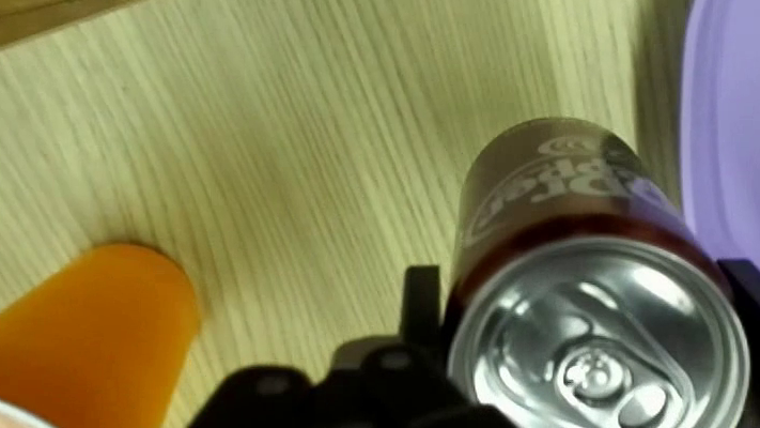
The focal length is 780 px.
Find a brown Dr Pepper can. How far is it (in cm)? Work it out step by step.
Pixel: (596, 350)
Edges: (450, 293), (730, 301)
Size in the image = sqrt((730 - 450)^2 + (301 - 293)^2) = 280 px
Actual size ≈ 4.9 cm
Depth = focal length * actual size / size in the image = 780 * 4.9 / 280 = 13.7 cm
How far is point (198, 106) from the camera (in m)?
0.288
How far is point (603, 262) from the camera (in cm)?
13.7
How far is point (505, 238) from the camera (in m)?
0.147
